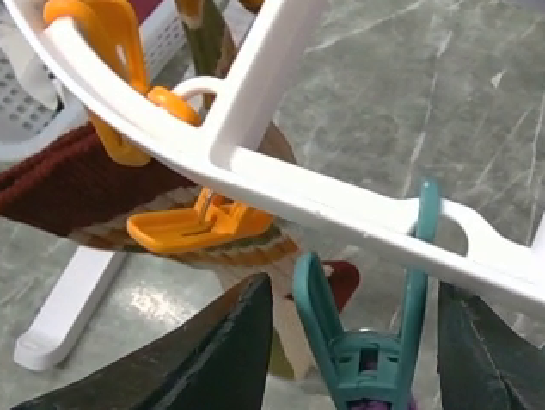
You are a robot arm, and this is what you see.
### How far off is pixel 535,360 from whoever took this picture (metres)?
0.090 metres

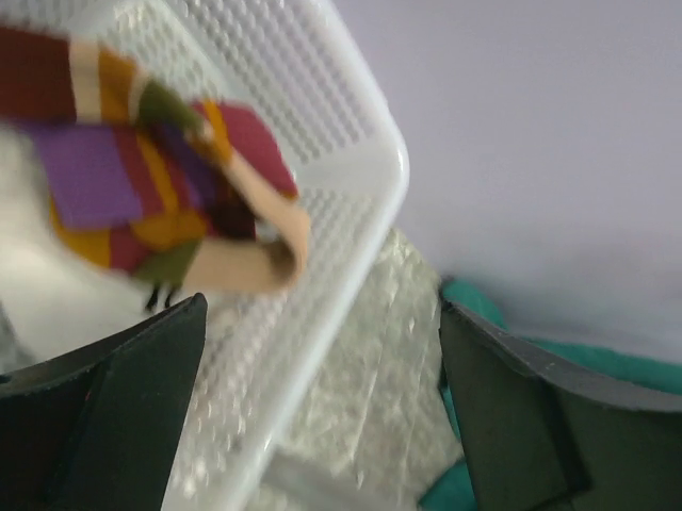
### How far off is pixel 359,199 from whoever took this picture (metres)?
0.352 metres

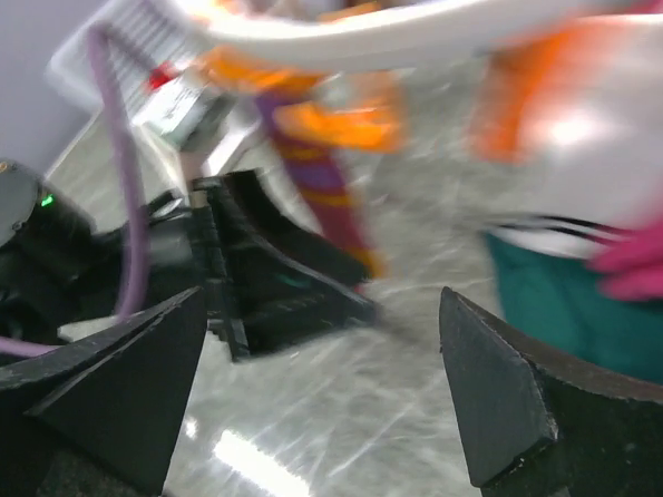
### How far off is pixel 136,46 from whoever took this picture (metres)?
0.710 metres

